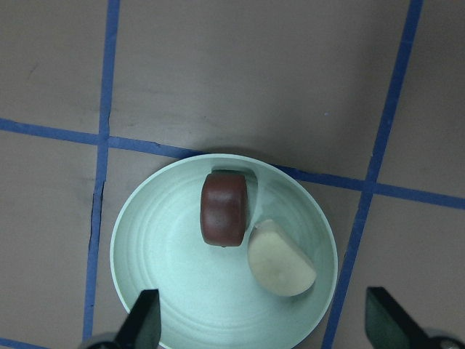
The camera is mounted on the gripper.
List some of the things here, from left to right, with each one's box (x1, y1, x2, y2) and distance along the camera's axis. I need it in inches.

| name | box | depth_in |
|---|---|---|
| light green plate | [110, 154, 337, 349] | 12.9 |
| dark brown block | [201, 172, 247, 246] | 10.5 |

